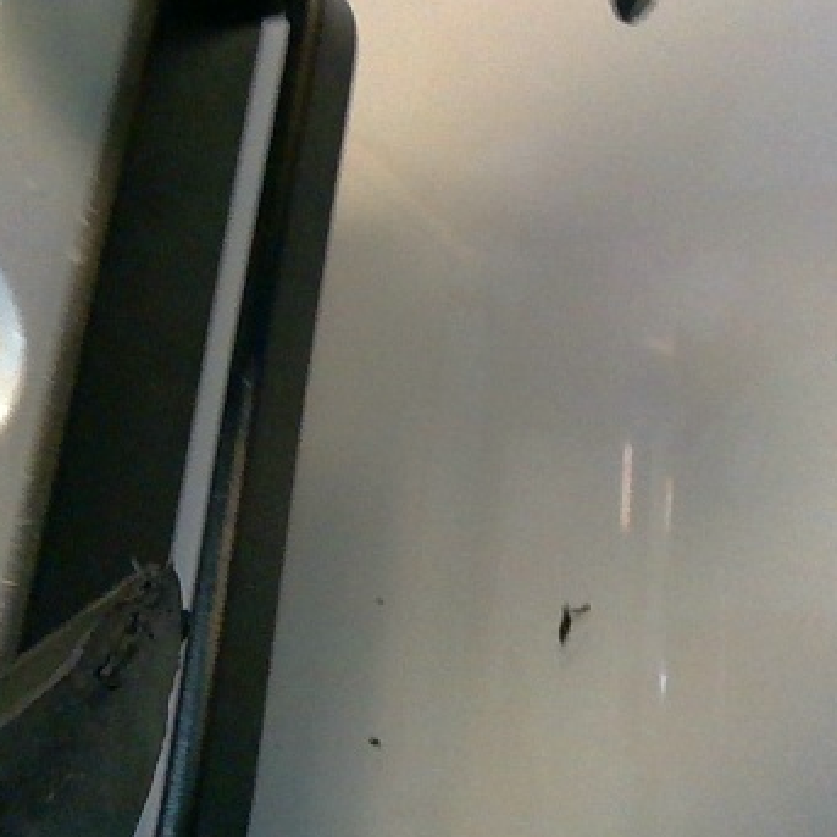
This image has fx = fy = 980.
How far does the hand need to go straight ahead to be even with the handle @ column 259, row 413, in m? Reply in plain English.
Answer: The approach depth from the fingertips to the handle @ column 259, row 413 is about 0.057 m.
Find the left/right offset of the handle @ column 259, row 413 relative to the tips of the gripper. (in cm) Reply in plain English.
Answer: I need to move sideways to line up with the handle @ column 259, row 413, and the move is 4.6 cm left.
